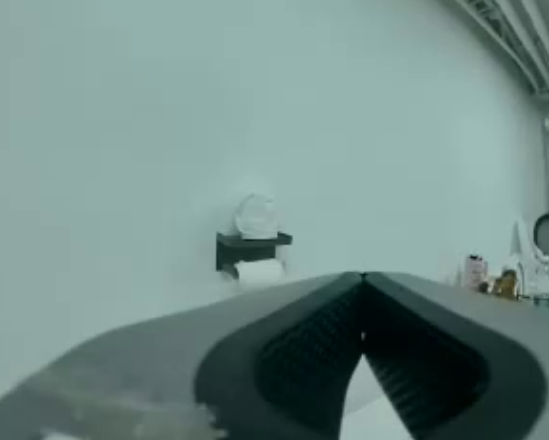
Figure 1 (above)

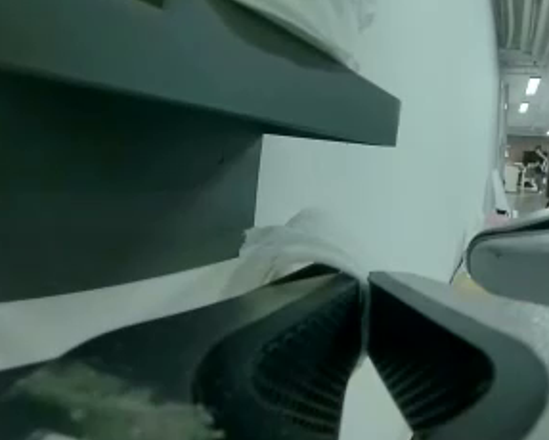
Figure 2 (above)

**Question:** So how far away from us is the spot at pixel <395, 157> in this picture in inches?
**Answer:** Looking through the camera, the spot at pixel <395, 157> is about 13.7 inches away.

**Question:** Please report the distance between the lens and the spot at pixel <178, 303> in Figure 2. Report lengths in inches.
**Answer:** Relative to the camera, the spot at pixel <178, 303> in Figure 2 sits at a depth of 7.1 inches.

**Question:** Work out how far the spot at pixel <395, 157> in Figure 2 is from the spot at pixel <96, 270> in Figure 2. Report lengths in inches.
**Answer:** Measured point to point, the spot at pixel <395, 157> in Figure 2 and the spot at pixel <96, 270> in Figure 2 are 13.2 inches apart.

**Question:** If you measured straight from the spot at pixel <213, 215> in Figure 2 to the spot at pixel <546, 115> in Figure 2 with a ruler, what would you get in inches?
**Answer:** The segment joining the spot at pixel <213, 215> in Figure 2 and the spot at pixel <546, 115> in Figure 2 has a length of 236.7 inches.

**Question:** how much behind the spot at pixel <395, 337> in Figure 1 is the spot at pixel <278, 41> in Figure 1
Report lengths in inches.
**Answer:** The depth of the spot at pixel <278, 41> in Figure 1 exceeds that of the spot at pixel <395, 337> in Figure 1 by 27.1 inches.

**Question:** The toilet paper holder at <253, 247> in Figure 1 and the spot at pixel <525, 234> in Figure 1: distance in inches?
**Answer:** As the crow flies, the toilet paper holder at <253, 247> in Figure 1 to the spot at pixel <525, 234> in Figure 1 is 99.7 inches.

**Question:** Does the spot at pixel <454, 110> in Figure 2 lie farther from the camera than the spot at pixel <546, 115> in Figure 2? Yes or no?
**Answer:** No

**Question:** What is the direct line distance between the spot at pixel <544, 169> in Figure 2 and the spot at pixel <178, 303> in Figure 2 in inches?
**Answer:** The distance separating the spot at pixel <544, 169> in Figure 2 and the spot at pixel <178, 303> in Figure 2 is roughly 246.9 inches.

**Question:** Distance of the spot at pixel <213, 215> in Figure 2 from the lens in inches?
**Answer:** Measured from the camera, the spot at pixel <213, 215> in Figure 2 is 6.5 inches away.

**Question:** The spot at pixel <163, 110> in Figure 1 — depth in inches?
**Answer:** The spot at pixel <163, 110> in Figure 1 sits 25.7 inches from the camera.

